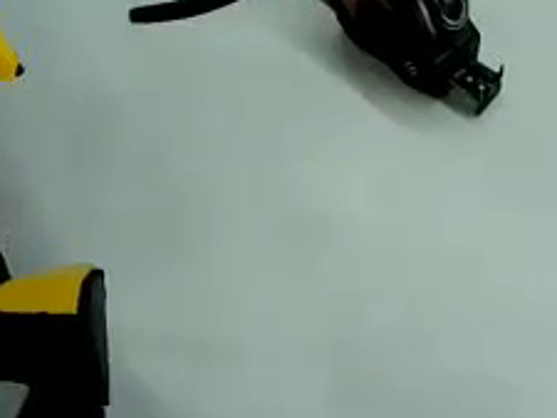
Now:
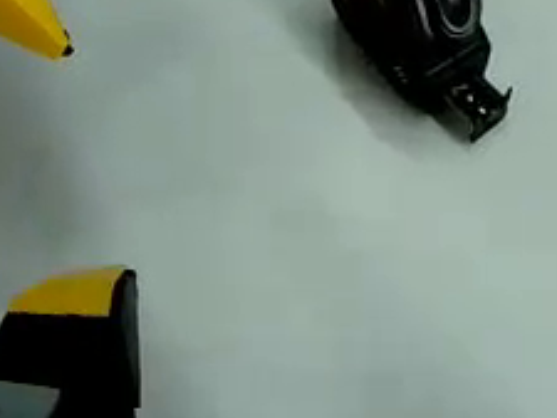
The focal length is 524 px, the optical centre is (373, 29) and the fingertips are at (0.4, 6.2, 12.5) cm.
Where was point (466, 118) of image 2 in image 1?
[469, 96]
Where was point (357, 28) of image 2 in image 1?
[363, 36]
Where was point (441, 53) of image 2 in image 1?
[443, 45]
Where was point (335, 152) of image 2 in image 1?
[353, 143]
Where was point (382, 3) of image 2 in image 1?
[391, 11]
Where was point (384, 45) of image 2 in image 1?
[394, 46]
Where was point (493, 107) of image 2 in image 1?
[491, 84]
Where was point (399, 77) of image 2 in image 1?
[409, 71]
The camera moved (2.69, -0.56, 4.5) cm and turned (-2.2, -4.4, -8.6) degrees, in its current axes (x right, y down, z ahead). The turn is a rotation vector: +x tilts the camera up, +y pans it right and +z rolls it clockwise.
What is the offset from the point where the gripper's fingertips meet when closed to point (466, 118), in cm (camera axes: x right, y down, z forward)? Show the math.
Match in image 1: (469, 96)
Lens distortion: small
With the camera's turn undone = (469, 96) rotated by (2.2, 4.4, 8.6) degrees = (501, 93)
Parallax in x = 501 - 466 = 35 px
Pixels from centre = 501 - 373 = 128 px
Depth = (focal length · move right - pixels from centre · move ahead) / parallax = (524 · 2.69 - 128 · 4.5) / 35 = (1409.56 - 576) / 35 = 833.56 / 35 = 23.8 cm
Right of the camera = (x - centre x) · depth / focal length = (466 - 373) · 23.8 / 524 = 4.2 cm
Down from the camera = (y - centre y) · depth / focal length = (118 - 29) · 23.8 / 524 = 4.0 cm
Offset = (right, down, depth) - fingertips = (4.2, 4.0, 23.8) - (0.4, 6.2, 12.5) = (3.8, -2.2, 11.3) cm
Would closing now pinch that exact spot? no
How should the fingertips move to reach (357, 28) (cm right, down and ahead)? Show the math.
Match in image 1: (363, 36)
Lens distortion: small
With the camera's turn undone = (363, 36) rotated by (2.2, 4.4, 8.6) degrees = (404, 17)
Parallax in x = 404 - 357 = 47 px
Pixels from centre = 404 - 373 = 31 px
Depth = (focal length · move right - pixels from centre · move ahead) / parallax = (524 · 2.69 - 31 · 4.5) / 47 = (1409.56 - 139.5) / 47 = 1270.06 / 47 = 27.0 cm
Right of the camera = (x - centre x) · depth / focal length = (357 - 373) · 27.0 / 524 = -0.8 cm
Down from the camera = (y - centre y) · depth / focal length = (28 - 29) · 27.0 / 524 = -0.1 cm
Offset = (right, down, depth) - fingertips = (-0.8, -0.1, 27.0) - (0.4, 6.2, 12.5) = (-1.2, -6.3, 14.5) cm
Would closing now pinch that exact spot? no
